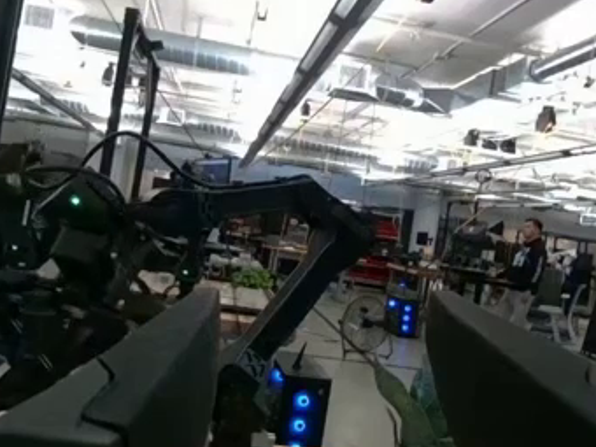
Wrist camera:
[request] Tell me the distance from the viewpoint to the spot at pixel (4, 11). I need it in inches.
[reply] The estimated depth of the spot at pixel (4, 11) from the camera is 26.1 in.
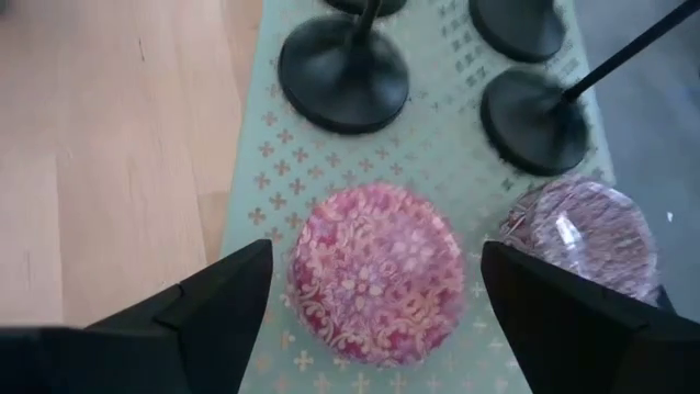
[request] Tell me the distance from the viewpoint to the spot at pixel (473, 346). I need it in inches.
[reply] The estimated depth of the spot at pixel (473, 346) from the camera is 6.1 in.
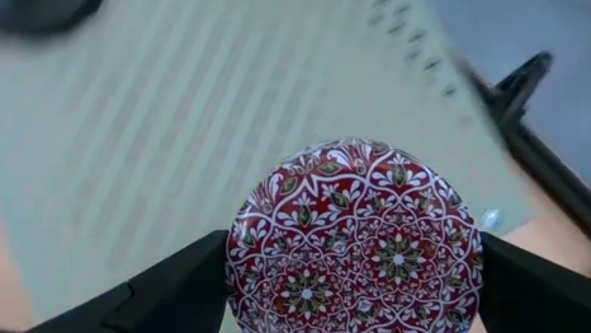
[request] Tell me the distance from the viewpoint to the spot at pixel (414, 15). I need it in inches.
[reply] The estimated depth of the spot at pixel (414, 15) from the camera is 8.0 in.
